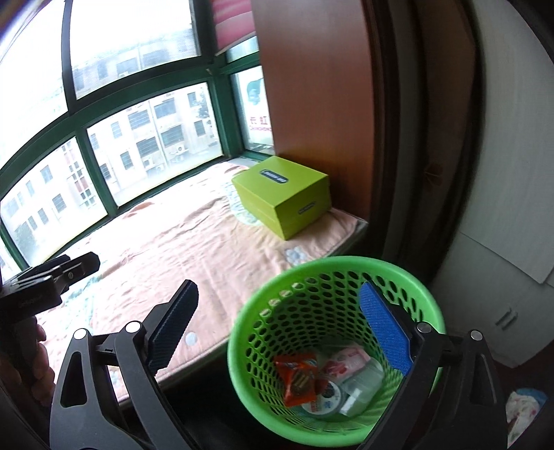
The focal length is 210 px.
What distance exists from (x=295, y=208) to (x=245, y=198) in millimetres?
148

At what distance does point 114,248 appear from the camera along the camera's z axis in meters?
0.520

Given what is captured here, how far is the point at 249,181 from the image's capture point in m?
0.485

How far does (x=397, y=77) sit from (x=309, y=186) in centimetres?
28.6

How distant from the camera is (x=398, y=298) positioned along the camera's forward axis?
0.273 metres

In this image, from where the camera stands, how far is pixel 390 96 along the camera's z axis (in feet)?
0.950

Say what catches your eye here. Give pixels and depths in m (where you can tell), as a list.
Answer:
- pink packet [346,362]: 0.329 m
- cloth [523,408]
- green perforated basket [277,312]: 0.318 m
- orange snack wrapper [298,376]: 0.278 m

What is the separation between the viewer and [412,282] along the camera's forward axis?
0.245 meters

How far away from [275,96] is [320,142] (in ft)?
0.557

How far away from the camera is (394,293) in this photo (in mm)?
279

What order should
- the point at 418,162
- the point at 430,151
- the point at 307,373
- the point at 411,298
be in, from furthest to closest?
1. the point at 418,162
2. the point at 430,151
3. the point at 307,373
4. the point at 411,298

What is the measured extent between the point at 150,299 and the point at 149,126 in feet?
2.313

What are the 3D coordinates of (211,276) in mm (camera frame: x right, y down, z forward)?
(-128, 100, 384)

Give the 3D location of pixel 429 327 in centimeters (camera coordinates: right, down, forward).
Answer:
(6.2, 4.2, 6.4)

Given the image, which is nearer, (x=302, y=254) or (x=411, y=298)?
(x=411, y=298)

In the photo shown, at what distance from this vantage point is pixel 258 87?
0.752m

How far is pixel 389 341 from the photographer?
0.241 feet

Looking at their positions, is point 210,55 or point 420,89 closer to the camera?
point 420,89
